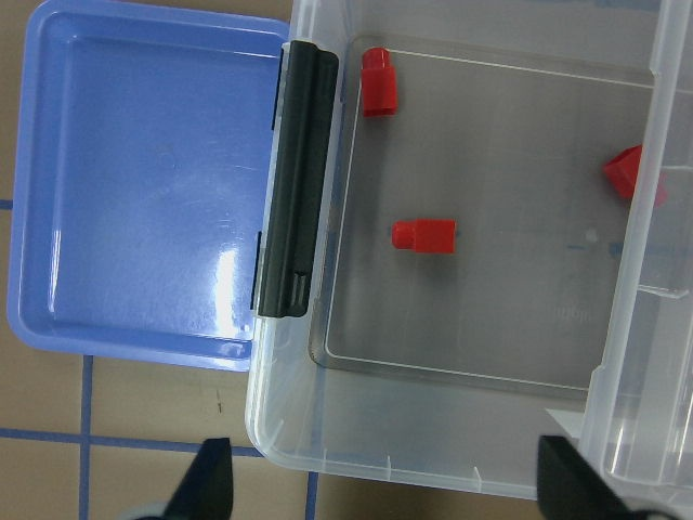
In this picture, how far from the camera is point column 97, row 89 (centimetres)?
49.4 centimetres

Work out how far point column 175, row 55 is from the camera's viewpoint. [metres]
0.491 metres

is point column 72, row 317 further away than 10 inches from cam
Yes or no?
yes

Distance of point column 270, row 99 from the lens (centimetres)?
49.4 centimetres

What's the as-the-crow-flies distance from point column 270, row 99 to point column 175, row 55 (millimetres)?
101 millimetres

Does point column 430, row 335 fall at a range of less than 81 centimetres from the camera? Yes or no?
yes

